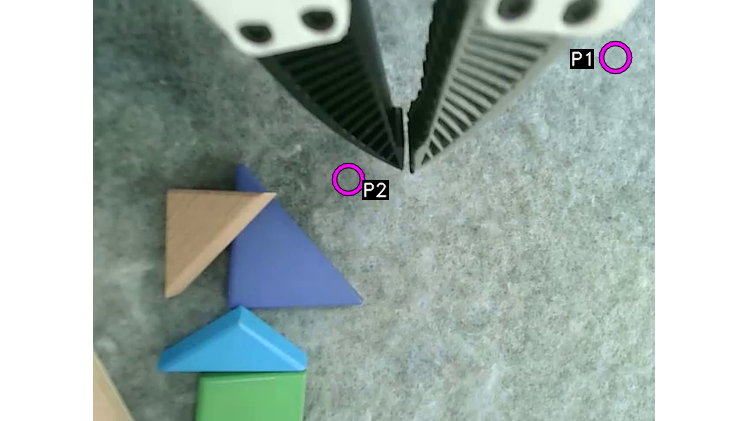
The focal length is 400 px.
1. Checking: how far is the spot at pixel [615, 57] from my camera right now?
roughly 15.9 cm
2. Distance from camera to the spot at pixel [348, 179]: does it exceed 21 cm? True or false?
false
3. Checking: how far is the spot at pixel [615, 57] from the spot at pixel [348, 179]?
roughly 11.9 cm
